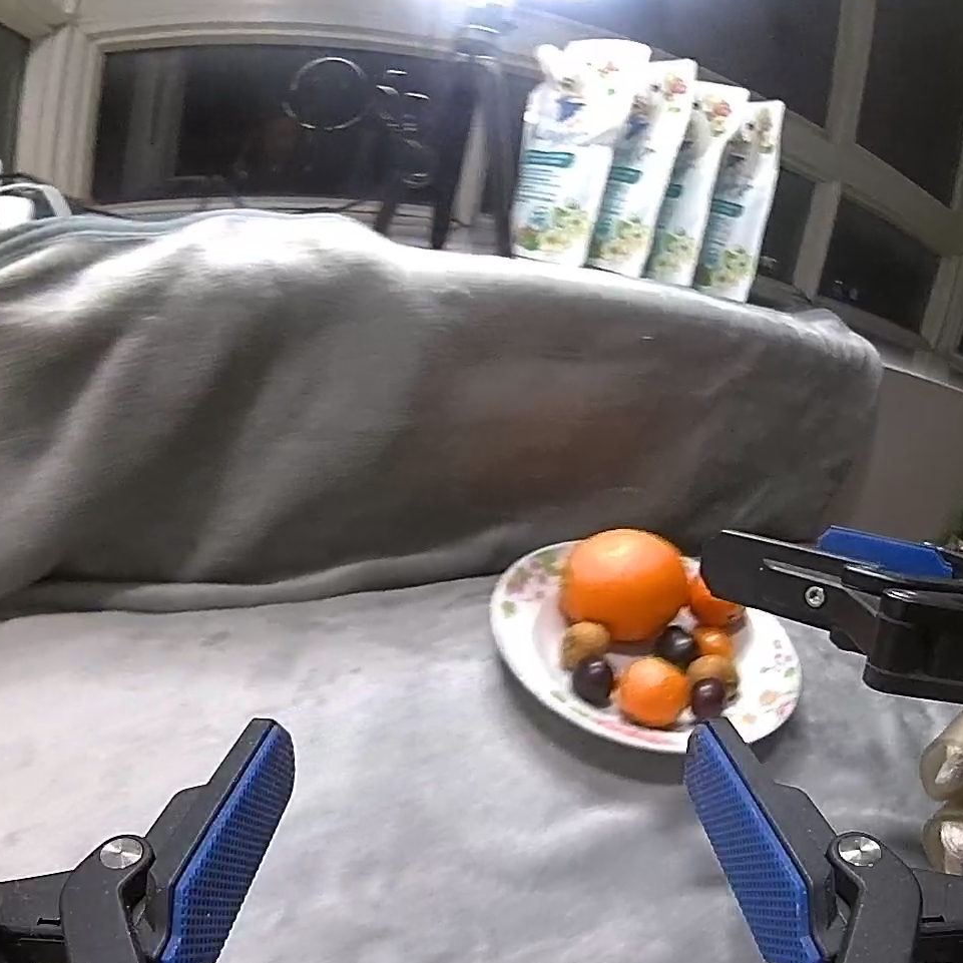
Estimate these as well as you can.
Question: How wide should I open the fingers to get around the orange located at column 621, row 576 (centimetres)? Number only.
Answer: 7.2

Question: Give me the depth of the grey blanket located at column 249, row 409. Measure in centimetres. Number only.
Answer: 29.8

